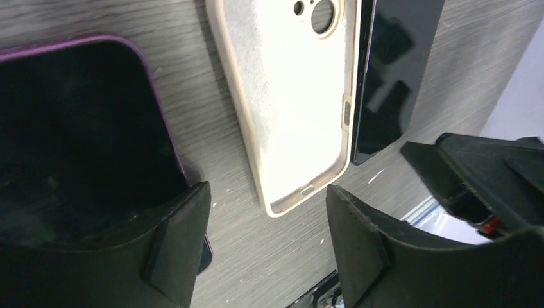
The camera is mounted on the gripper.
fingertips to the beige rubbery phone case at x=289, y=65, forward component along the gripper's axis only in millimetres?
40
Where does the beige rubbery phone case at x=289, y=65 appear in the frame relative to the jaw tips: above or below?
above
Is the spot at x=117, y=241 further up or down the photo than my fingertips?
down
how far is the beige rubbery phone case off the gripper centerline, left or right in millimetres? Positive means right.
12
